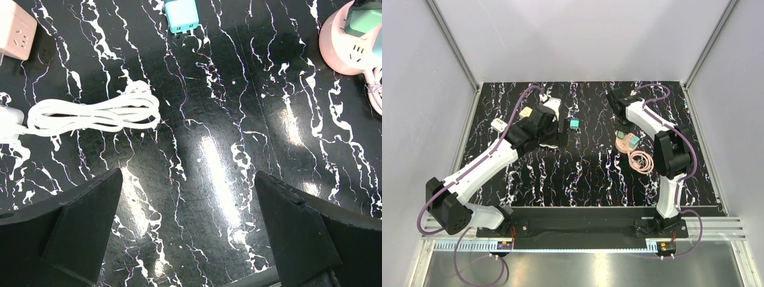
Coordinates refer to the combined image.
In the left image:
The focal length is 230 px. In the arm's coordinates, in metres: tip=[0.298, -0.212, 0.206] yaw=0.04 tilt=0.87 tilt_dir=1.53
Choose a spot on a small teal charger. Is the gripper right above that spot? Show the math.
Small teal charger: at (181, 16)
Spot straight below the gripper: (177, 158)
Gap right in the image ≈ 0.002 m
Gap up in the image ≈ 0.193 m
Image right, in the arm's axes = (cos(yaw), sin(yaw)) = (cos(0.04), sin(0.04)) = (0.999, 0.040)
Image up, in the arm's axes = (-sin(yaw), cos(yaw)) = (-0.040, 0.999)
Move = gap right · image right + gap up · image up = 0.002 · (0.999, 0.040) + 0.193 · (-0.040, 0.999) = (-0.006, 0.193) m
New position = tip + move = (0.298, -0.212) + (-0.006, 0.193) = (0.292, -0.019) m
Length of the move = √((-0.006)² + 0.193²) = 0.193 m
Lined up (within 0.02 m)? 0.193 ≥ 0.02, so no
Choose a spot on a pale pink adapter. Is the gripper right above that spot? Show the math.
Pale pink adapter: at (15, 36)
Spot straight below the gripper: (177, 158)
Gap right in the image ≈ -0.203 m
Gap up in the image ≈ 0.151 m
Image right, in the arm's axes = (cos(yaw), sin(yaw)) = (cos(0.04), sin(0.04)) = (0.999, 0.040)
Image up, in the arm's axes = (-sin(yaw), cos(yaw)) = (-0.040, 0.999)
Move = gap right · image right + gap up · image up = -0.203 · (0.999, 0.040) + 0.151 · (-0.040, 0.999) = (-0.209, 0.143) m
New position = tip + move = (0.298, -0.212) + (-0.209, 0.143) = (0.089, -0.069) m
Length of the move = √((-0.209)² + 0.143²) = 0.253 m
Lined up (within 0.02 m)? 0.253 ≥ 0.02, so no
